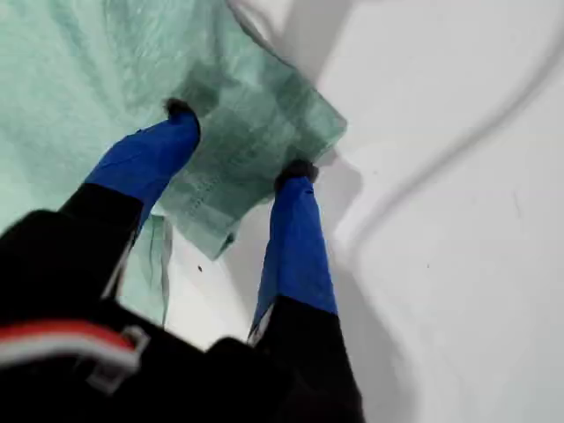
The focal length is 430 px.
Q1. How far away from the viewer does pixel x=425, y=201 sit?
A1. Approximately 19.7 cm.

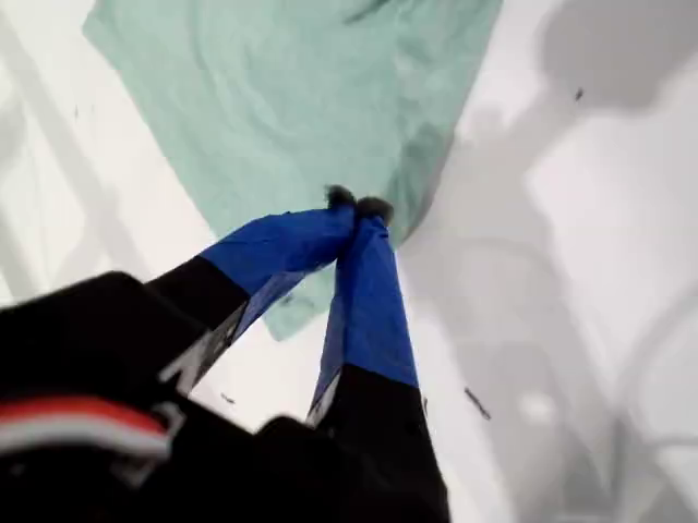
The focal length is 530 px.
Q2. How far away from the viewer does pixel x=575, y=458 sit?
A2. Approximately 25.5 cm.

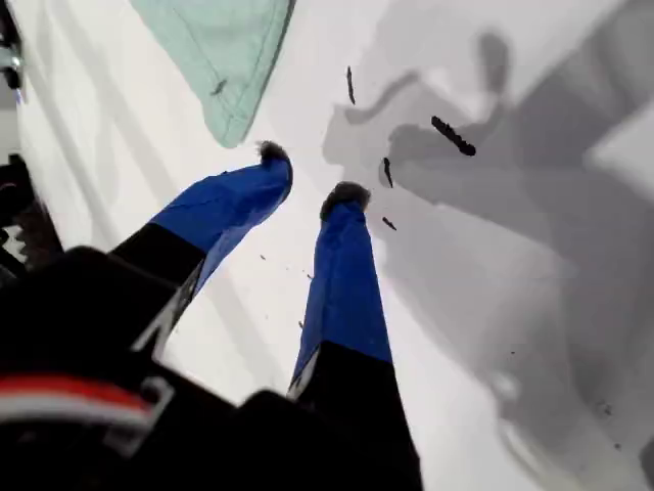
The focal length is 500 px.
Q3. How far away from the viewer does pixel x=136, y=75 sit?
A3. Approximately 29.5 cm.

